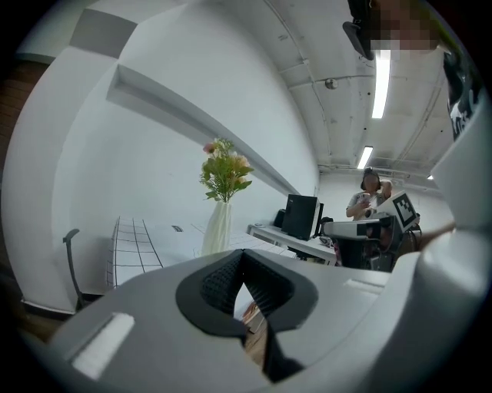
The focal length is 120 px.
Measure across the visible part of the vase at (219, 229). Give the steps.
Real size ≈ 6.3 cm
Edges: (207, 227), (230, 232)
Size in the image = √((230 − 207)² + (232 − 227)²) = 24 px
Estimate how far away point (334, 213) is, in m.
3.65
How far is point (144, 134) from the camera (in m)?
0.52
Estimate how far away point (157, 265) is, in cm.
23.5
